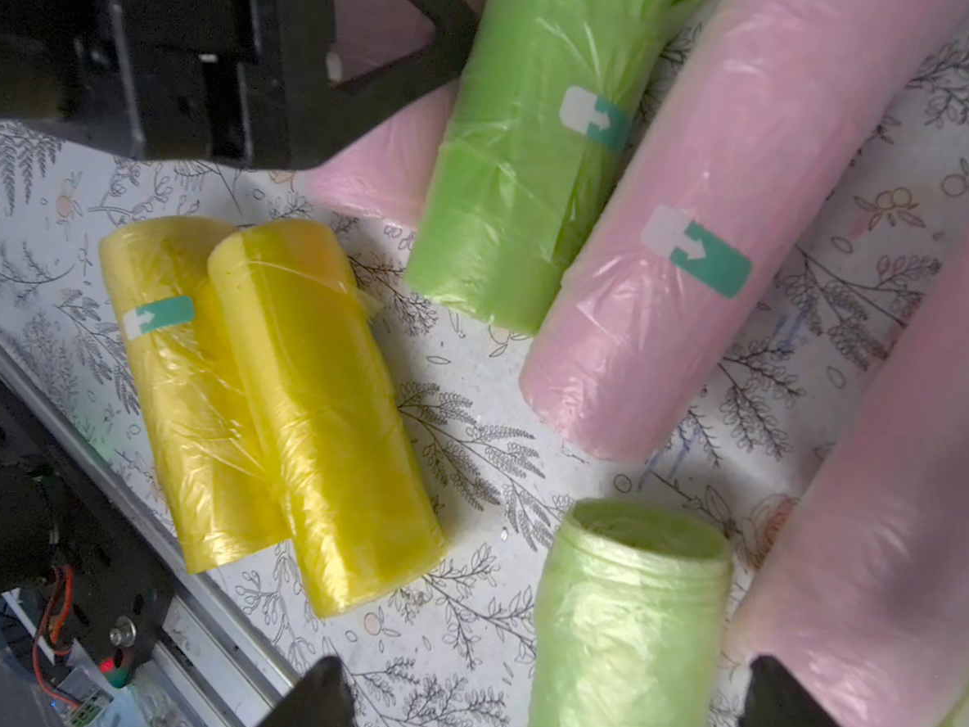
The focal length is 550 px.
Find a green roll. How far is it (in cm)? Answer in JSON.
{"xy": [632, 592], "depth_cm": 15.0}
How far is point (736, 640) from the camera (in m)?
0.148
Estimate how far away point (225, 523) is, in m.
0.207
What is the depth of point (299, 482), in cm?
18.9
